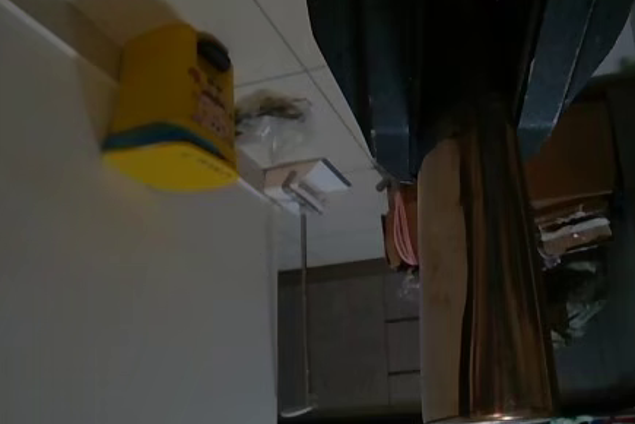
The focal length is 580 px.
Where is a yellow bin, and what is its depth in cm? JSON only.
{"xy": [171, 135], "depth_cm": 92.1}
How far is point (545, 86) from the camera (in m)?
0.072
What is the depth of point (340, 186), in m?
1.634
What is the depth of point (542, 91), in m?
0.072
